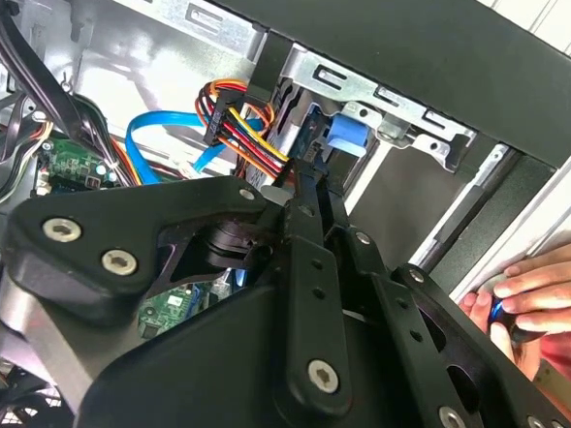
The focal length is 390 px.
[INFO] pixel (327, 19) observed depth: 4.9 inches
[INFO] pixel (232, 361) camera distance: 2.7 inches
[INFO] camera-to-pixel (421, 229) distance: 8.4 inches
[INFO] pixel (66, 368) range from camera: 2.5 inches
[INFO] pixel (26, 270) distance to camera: 2.5 inches
